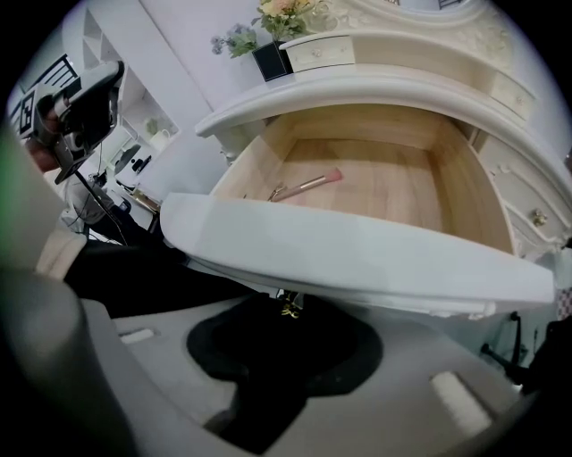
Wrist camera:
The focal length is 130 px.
Please tell me the depth of the spot at pixel (x=197, y=192) as seen from the camera. 75.5 cm
State how much farther from the camera the spot at pixel (x=216, y=120) is than the spot at pixel (x=269, y=107). 5.4 cm
Which has more distance from the camera: the spot at pixel (x=266, y=113) or the spot at pixel (x=230, y=118)? the spot at pixel (x=230, y=118)
Which is the more distant of the spot at pixel (x=201, y=192) and the spot at pixel (x=227, y=143)? the spot at pixel (x=201, y=192)
